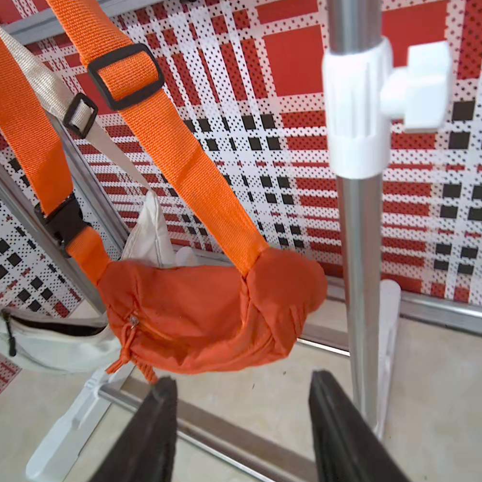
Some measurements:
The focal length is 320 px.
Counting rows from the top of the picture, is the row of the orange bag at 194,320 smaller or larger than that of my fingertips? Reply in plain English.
The row number is smaller for the orange bag at 194,320.

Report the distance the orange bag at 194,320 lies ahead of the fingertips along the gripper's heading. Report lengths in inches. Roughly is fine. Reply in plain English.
Along the tool axis, the orange bag at 194,320 sits beyond the tool tip by 9 inches.

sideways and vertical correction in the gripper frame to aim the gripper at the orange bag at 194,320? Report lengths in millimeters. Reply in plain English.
The alignment correction needed for the orange bag at 194,320 in the gripper frame is 55 millimeters to the left and 176 millimeters down.

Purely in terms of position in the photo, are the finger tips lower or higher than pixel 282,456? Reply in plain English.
The finger tips are higher in the photo.

